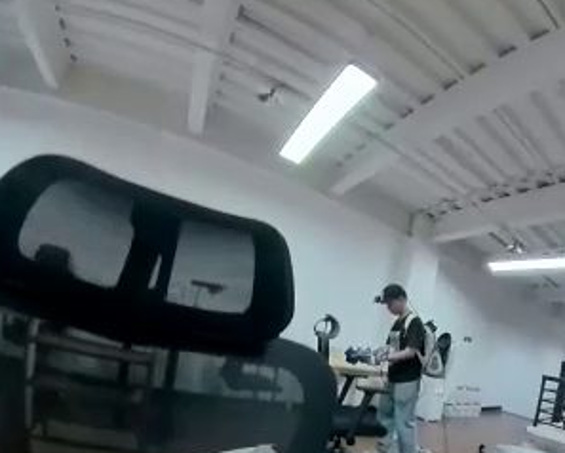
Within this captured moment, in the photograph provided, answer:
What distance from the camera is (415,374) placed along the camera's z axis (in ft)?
5.804

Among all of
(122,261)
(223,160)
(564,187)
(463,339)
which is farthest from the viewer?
(463,339)

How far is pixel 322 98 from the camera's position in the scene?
181.1 cm

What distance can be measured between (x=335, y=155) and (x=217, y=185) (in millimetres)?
1342

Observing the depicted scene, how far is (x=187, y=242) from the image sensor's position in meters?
0.337

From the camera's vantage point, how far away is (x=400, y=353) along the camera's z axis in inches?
72.47

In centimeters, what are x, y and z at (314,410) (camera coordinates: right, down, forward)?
(2.8, 22.0, 30.2)

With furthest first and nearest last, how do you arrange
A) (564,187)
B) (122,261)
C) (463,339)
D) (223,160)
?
(463,339)
(223,160)
(564,187)
(122,261)

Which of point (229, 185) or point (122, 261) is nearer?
point (122, 261)

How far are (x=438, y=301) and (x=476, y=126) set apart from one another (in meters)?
2.732

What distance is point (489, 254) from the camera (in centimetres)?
427.3

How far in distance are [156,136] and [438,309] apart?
4.270 metres

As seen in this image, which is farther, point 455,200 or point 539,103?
point 455,200

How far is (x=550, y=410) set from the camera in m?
2.631

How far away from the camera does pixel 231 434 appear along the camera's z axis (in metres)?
0.271

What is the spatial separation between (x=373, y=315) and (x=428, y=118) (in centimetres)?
245.4

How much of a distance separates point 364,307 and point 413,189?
166.4 centimetres

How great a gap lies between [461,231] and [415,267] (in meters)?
0.793

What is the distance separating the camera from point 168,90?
3.119 meters

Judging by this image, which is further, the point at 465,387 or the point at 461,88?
the point at 465,387

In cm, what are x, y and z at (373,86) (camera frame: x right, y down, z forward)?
(46.2, -81.1, 157.9)

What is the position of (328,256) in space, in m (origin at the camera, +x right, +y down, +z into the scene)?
(0.534, 0.341, 3.443)

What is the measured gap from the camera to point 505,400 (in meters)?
3.759
